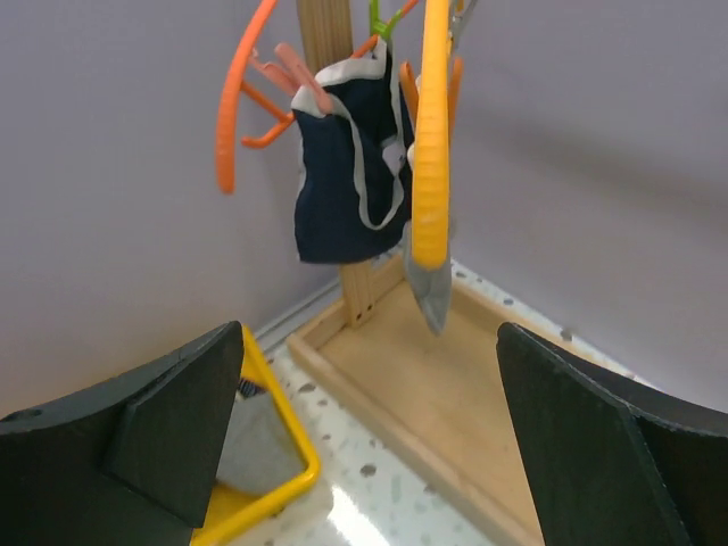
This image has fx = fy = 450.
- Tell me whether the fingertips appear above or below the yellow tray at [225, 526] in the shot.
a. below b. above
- b
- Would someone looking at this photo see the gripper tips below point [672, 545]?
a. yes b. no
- b
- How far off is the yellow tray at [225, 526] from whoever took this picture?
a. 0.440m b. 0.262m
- a
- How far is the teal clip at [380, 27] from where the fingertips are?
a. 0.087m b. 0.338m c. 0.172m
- b
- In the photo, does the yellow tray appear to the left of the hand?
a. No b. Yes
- b
